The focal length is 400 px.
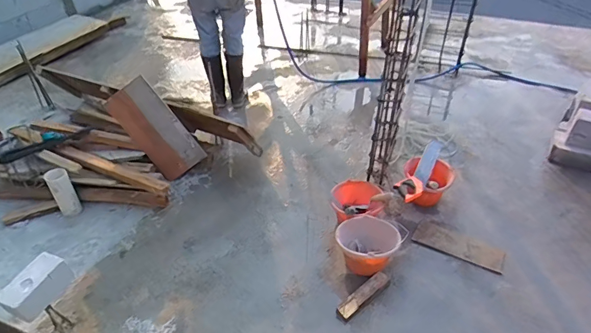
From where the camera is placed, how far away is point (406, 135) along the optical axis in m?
2.413

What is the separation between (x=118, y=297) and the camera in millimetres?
1626

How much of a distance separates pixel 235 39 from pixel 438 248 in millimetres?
1881

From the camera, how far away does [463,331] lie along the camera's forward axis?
143.7cm

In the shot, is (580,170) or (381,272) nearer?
(381,272)

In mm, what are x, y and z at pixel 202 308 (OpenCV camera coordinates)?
(-364, 558, 1563)

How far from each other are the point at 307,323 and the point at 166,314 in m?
0.550

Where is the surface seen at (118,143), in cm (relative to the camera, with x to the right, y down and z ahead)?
(-97.8, -12.3, 227.8)

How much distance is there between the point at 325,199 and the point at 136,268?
88.1 cm

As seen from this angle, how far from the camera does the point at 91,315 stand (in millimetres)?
1557

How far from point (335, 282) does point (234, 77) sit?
1.770m

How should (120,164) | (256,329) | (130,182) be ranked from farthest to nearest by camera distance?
(120,164), (130,182), (256,329)

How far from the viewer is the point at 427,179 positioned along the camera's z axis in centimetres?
190.8

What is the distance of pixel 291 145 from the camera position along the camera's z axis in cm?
247.8

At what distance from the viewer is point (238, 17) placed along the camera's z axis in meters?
2.725

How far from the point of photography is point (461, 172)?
220.5cm

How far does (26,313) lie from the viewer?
131.5 centimetres

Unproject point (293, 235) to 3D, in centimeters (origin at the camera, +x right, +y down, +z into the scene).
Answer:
(-0.6, 31.5, 183.9)

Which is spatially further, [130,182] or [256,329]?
[130,182]

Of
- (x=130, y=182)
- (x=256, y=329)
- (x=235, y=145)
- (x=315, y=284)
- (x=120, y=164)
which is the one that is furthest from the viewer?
(x=235, y=145)

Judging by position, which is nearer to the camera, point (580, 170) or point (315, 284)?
point (315, 284)

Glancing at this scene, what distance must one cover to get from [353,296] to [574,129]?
1472 mm

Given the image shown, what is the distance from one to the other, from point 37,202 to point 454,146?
2255mm
